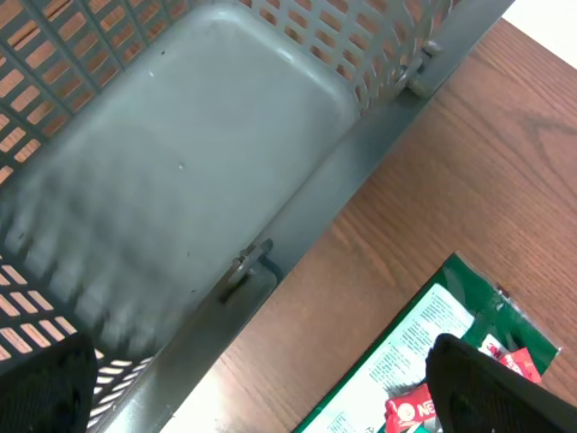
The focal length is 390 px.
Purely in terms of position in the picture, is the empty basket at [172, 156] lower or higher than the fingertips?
Higher
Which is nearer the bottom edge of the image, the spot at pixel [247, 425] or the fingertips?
The spot at pixel [247, 425]
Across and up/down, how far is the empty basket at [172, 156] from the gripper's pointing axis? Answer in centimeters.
9.3 centimeters to the left / 5.4 centimeters down
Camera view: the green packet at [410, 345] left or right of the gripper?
Right
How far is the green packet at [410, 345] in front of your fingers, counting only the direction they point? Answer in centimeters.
22.0 centimeters
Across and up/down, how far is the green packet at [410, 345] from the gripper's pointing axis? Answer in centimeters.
15.1 centimeters to the right / 21.2 centimeters down
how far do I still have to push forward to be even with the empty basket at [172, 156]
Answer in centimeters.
33.4 centimeters
